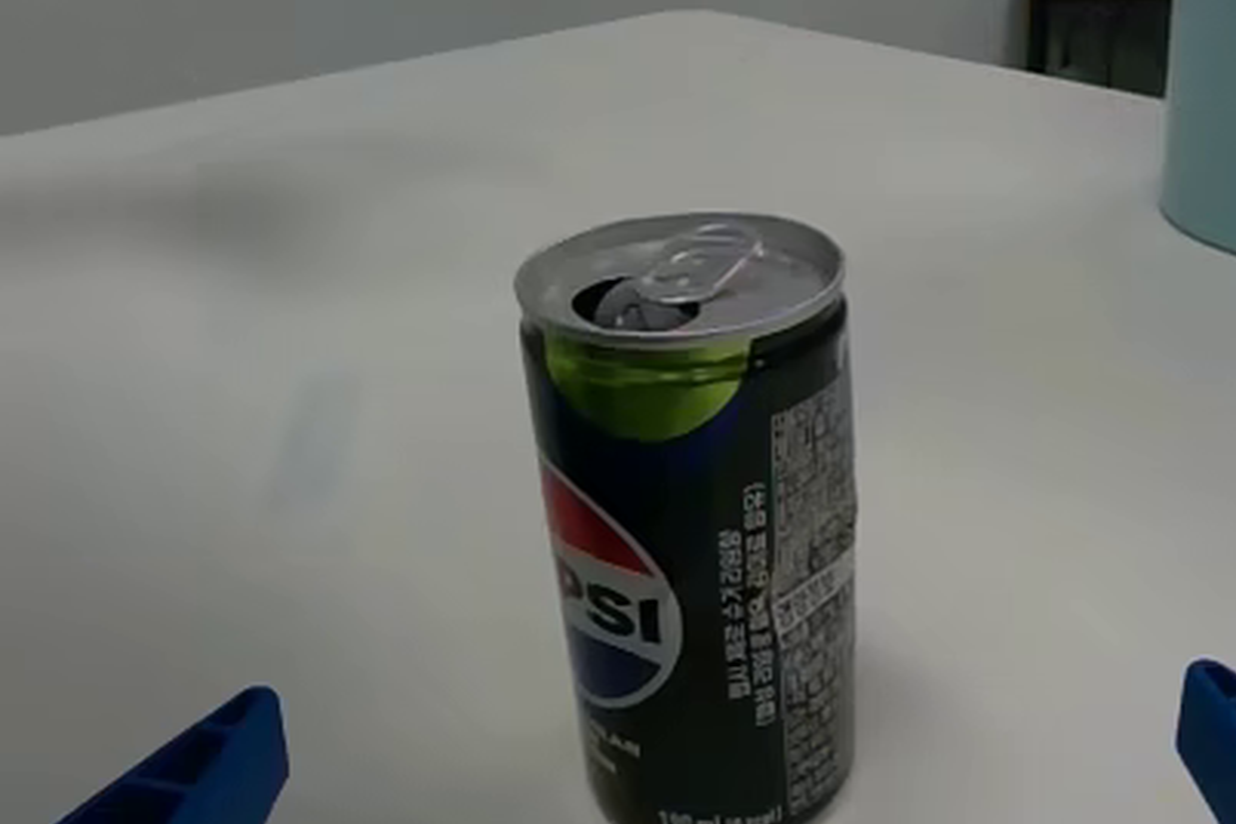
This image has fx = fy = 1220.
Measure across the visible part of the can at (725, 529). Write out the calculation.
Actual size: about 4.9 cm
Edge pixels: (553, 548), (853, 516)
Apparent size = sqrt((853 - 553)^2 + (548 - 516)^2) = 302 px
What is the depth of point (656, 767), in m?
0.20
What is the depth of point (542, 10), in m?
1.49
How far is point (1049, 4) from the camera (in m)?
1.99
